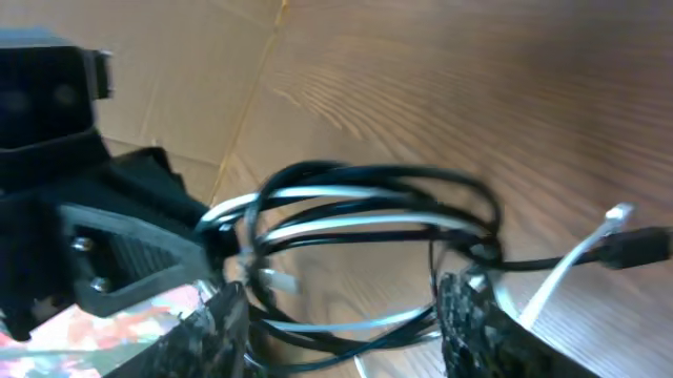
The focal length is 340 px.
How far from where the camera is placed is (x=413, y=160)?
401 mm

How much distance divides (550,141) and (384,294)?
233 millimetres

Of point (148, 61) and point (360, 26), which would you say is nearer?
point (360, 26)

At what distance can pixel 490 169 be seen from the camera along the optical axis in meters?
0.321

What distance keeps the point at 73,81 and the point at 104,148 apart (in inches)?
1.43

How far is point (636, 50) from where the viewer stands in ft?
0.816

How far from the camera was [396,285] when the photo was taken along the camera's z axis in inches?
15.07

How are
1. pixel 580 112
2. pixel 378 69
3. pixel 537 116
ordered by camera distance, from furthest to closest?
1. pixel 378 69
2. pixel 537 116
3. pixel 580 112

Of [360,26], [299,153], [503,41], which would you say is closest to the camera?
[503,41]

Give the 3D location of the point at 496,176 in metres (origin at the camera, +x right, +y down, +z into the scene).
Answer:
(0.151, -0.010, 0.315)

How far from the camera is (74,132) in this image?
160 mm

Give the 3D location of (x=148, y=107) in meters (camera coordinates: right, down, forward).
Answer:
(-0.443, -0.192, 0.815)

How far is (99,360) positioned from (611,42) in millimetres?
1390

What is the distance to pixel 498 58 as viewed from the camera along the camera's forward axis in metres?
0.338

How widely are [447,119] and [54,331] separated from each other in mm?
1190

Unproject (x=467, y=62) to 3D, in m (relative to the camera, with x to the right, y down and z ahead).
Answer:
(0.145, -0.135, 0.367)

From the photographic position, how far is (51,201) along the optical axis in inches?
5.43

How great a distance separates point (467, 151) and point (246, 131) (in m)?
0.646

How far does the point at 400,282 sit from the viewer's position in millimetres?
381

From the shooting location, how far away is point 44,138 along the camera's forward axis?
150 mm

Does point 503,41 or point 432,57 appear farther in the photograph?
point 432,57

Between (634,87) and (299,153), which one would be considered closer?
(634,87)

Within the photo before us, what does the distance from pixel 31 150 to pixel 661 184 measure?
356mm
